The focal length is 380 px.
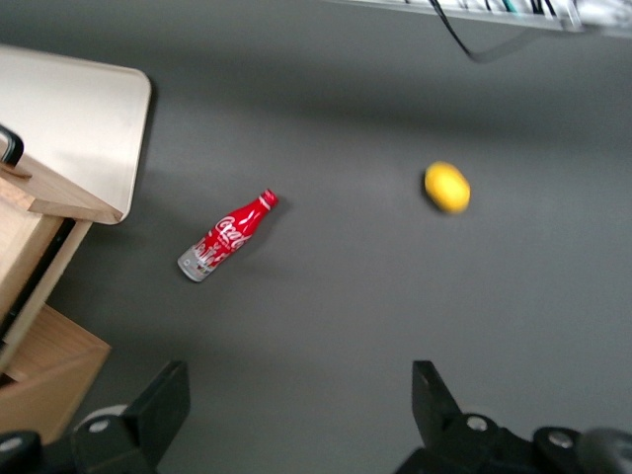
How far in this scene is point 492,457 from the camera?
0.084m

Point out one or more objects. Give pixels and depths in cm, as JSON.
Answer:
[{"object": "red cola bottle", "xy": [224, 238], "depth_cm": 60.2}, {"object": "yellow lemon", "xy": [446, 187], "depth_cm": 59.1}]

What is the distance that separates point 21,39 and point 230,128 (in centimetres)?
40.7

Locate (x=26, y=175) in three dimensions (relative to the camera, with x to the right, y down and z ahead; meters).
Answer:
(-0.312, -0.066, 0.399)

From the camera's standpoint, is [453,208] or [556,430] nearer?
[556,430]

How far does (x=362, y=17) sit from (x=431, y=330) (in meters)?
0.541

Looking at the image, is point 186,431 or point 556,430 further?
point 186,431

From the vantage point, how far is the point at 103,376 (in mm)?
666

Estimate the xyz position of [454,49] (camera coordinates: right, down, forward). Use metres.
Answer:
(0.225, -0.315, 0.633)

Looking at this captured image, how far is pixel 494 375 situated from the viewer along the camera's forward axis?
63.5 cm

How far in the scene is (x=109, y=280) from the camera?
664mm

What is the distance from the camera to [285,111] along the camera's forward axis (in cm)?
64.6

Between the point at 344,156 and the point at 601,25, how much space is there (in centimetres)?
47.4

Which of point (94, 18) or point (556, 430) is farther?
point (94, 18)

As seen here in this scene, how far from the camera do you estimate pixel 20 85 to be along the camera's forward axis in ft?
2.182

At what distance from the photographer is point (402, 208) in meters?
0.639

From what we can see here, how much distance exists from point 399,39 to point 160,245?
538mm

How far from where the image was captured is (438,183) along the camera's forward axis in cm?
59.4
